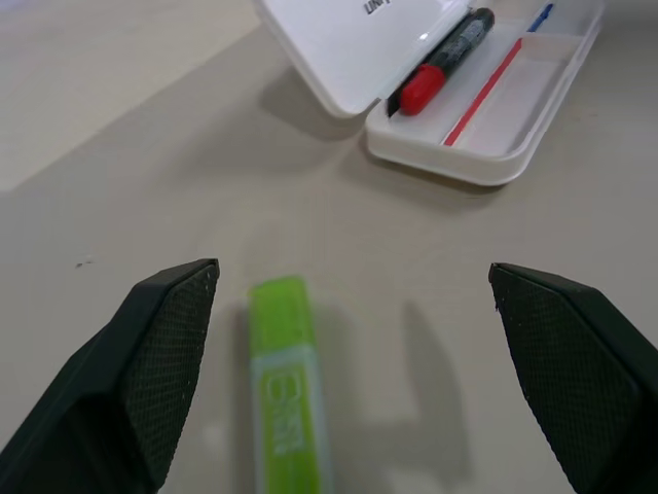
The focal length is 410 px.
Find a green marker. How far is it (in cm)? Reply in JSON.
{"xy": [293, 465], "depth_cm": 12.5}
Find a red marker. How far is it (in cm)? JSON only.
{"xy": [467, 36], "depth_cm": 25.5}
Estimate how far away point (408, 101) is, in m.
0.23
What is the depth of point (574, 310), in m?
0.07
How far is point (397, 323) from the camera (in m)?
0.17
